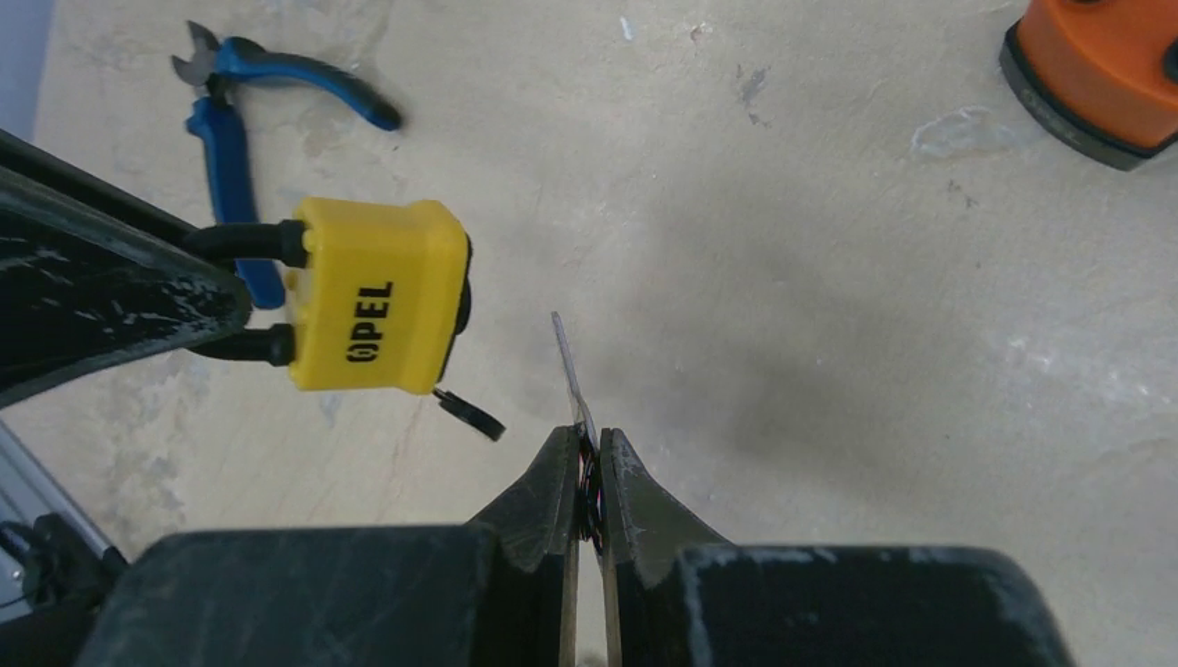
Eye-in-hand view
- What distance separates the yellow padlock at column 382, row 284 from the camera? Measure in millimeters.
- 135 mm.
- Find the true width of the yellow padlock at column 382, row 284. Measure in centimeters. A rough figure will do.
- 4 cm.
